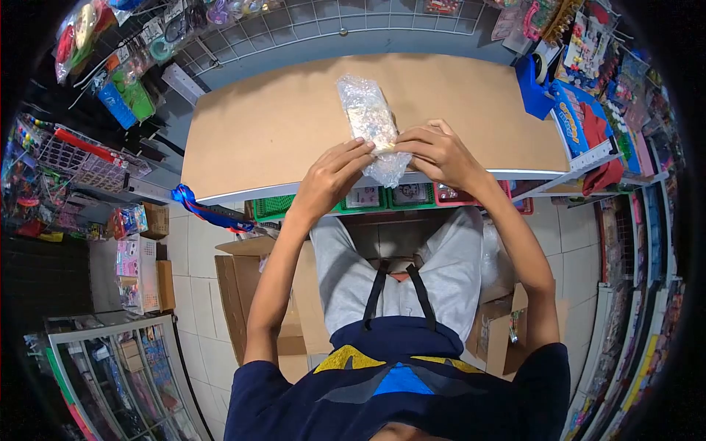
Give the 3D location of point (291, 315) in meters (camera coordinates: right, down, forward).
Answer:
(-0.283, 0.478, 1.094)

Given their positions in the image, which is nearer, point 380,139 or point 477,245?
point 380,139

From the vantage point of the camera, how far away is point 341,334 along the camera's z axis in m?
0.483

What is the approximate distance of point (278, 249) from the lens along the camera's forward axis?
1.162ft

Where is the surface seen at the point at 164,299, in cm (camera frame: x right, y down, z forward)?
(-117.0, 48.7, 105.4)

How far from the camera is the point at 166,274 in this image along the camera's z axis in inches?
44.37

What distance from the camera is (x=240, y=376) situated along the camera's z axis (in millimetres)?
242

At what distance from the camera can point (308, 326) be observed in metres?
0.790

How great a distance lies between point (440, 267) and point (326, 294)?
299 mm

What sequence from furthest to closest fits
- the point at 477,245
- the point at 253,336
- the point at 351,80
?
the point at 477,245
the point at 351,80
the point at 253,336

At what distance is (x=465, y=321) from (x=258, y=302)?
47.7 centimetres

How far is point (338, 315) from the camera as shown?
1.703 ft

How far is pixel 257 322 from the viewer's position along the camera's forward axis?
1.093 ft

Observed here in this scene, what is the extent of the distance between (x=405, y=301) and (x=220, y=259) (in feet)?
2.256

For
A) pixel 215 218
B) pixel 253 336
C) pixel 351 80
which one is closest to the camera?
pixel 253 336

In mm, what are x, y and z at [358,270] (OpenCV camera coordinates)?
(32, 117, 571)

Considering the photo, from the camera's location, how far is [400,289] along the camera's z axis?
1.758 feet

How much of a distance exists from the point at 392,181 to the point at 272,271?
234 mm

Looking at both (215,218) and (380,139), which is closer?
(380,139)

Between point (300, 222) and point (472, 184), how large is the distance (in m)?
0.275

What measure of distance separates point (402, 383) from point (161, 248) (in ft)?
5.468

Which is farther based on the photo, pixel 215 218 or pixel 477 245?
pixel 477 245

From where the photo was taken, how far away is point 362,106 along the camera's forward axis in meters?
0.344
